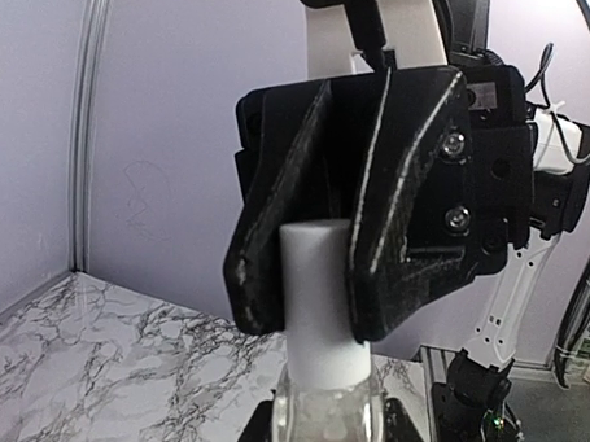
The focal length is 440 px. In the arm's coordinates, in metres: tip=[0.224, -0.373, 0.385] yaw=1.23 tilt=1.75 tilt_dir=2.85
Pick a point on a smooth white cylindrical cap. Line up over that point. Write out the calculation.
Smooth white cylindrical cap: pixel (327, 360)
Spot straight below the gripper: (329, 418)
Error right in the picture ≈ -0.005 m
Error up in the picture ≈ -0.015 m (measured parallel to the ground, though from here the point appears above the landing spot)
Picture right, in the arm's axes = (cos(yaw), sin(yaw)) = (cos(1.23), sin(1.23)) = (0.334, 0.942)
Picture up, in the arm's axes = (-sin(yaw), cos(yaw)) = (-0.942, 0.334)
Move = error right * picture right + error up * picture up = -0.005 * (0.334, 0.942) + (-0.015) * (-0.942, 0.334) = (0.012, -0.010) m
Goal = tip + move = (0.224, -0.373) + (0.012, -0.010) = (0.236, -0.383) m
Distance to move = sqrt(0.012^2 + (-0.010)^2) = 0.016 m
Lined up before the move (within 0.02 m)? 0.016 < 0.02, so yes
